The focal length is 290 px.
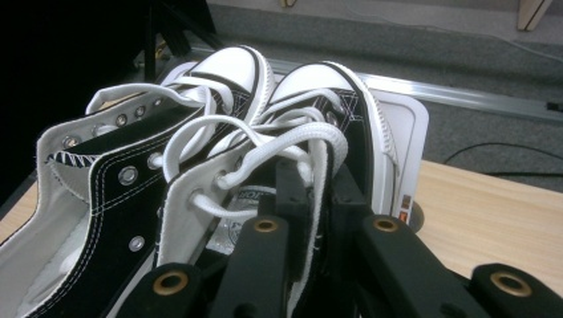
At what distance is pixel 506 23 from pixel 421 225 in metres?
1.64

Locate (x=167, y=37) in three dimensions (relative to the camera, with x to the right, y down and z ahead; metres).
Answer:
(-0.576, -0.619, 1.465)

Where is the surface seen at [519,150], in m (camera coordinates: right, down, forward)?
(0.910, -0.032, 1.091)

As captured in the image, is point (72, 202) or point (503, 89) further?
point (503, 89)

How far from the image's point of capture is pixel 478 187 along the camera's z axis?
1.173 feet

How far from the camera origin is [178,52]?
1.56 m

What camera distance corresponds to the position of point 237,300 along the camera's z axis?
1.91 inches

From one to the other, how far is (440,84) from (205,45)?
4.150 ft

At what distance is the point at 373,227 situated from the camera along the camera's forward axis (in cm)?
7.0

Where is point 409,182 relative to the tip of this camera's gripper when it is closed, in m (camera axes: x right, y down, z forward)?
(0.077, 0.009, 0.081)

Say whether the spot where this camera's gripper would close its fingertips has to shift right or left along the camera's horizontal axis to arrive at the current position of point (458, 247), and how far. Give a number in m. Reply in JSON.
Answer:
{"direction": "right", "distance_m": 0.192}

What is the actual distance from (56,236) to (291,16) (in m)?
1.78

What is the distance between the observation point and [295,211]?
0.08 metres

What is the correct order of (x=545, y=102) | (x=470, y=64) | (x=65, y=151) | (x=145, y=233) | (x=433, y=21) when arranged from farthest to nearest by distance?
(x=433, y=21) → (x=470, y=64) → (x=545, y=102) → (x=145, y=233) → (x=65, y=151)

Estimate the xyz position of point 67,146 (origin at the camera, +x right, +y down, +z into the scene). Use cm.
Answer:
(-11.1, -0.6, 14.9)

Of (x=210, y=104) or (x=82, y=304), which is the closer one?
(x=82, y=304)

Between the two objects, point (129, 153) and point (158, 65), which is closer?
point (129, 153)

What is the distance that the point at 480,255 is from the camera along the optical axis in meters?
0.32

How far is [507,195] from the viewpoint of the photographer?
34.7 cm

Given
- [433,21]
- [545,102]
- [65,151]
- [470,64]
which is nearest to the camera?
[65,151]

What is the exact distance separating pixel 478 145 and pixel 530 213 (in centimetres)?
94.1

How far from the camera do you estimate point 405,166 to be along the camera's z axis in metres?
0.20

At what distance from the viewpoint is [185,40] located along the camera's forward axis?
5.099 ft

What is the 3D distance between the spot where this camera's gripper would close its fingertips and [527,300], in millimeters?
73

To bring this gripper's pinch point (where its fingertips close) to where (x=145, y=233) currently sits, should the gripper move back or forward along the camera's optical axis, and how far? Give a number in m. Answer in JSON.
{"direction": "forward", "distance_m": 0.048}

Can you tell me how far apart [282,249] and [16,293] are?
0.568 feet

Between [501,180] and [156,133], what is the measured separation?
1.312 feet
